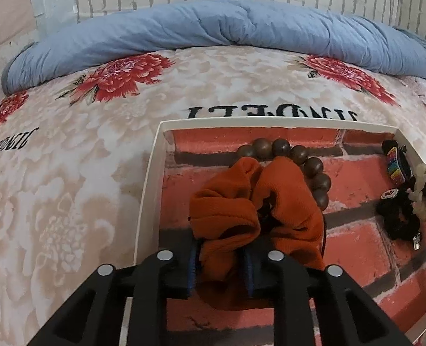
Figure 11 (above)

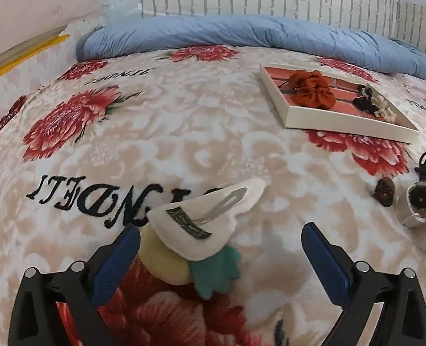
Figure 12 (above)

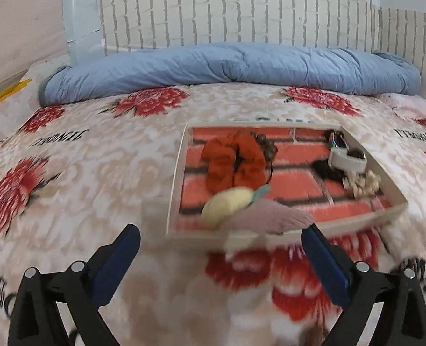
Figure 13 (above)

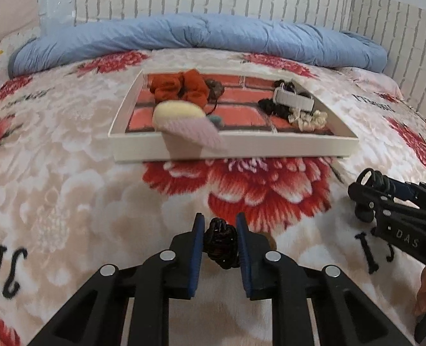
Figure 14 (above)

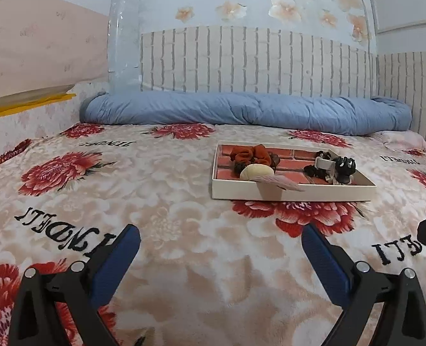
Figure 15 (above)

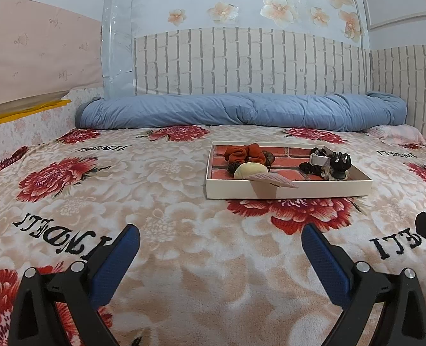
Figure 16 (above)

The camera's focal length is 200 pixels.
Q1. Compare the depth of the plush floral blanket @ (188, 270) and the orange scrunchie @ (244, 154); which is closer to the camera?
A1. the plush floral blanket

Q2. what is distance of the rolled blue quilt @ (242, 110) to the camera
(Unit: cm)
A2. approximately 87.4 cm

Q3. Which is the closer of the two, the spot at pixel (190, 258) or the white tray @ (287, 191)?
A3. the spot at pixel (190, 258)

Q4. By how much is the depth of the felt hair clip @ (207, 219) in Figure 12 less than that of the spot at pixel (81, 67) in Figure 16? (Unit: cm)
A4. 75.0 cm

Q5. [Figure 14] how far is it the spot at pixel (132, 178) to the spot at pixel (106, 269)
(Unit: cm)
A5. approximately 13.2 cm

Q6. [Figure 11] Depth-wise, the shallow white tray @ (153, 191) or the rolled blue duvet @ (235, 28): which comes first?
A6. the shallow white tray

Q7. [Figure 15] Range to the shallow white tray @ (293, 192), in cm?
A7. approximately 30.5 cm

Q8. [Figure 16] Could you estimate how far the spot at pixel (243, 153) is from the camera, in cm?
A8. approximately 39.8 cm

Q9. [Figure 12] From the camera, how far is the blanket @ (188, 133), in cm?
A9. approximately 25.5 cm

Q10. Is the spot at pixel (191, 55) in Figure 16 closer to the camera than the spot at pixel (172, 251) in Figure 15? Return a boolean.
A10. false

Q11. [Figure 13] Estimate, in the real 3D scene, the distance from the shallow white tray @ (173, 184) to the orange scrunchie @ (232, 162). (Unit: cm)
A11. approximately 7.8 cm

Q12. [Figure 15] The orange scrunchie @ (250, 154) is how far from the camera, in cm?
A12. approximately 39.2 cm

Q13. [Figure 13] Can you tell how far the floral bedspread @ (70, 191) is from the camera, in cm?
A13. approximately 26.6 cm

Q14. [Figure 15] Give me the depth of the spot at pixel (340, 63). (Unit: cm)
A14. approximately 104.5 cm

